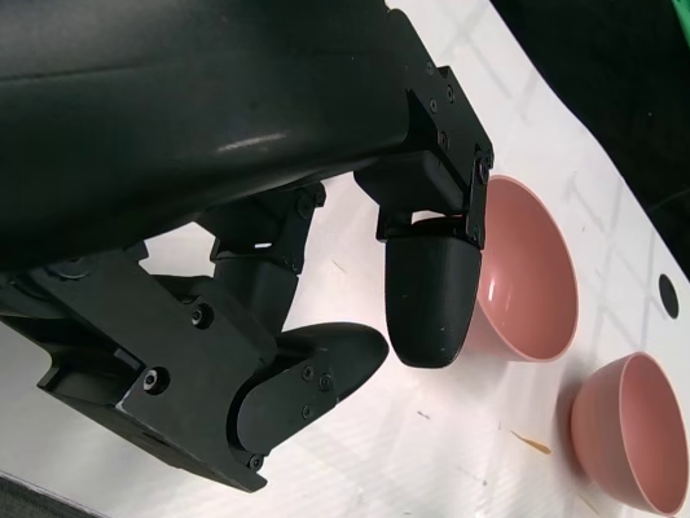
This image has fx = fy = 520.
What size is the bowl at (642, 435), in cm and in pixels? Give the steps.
Actual size ~ 10.4 cm
Edge pixels: (609, 364), (649, 510)
Size in pixels = sqrt((649 - 609)**2 + (510 - 364)**2) = 151 px
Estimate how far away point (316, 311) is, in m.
0.265
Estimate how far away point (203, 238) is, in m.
0.232
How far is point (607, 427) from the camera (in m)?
0.361
